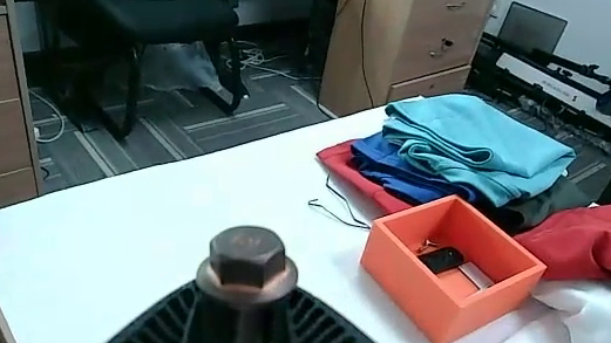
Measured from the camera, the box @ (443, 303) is 15.9 inches away.
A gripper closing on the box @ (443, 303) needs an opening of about 4.5 inches.
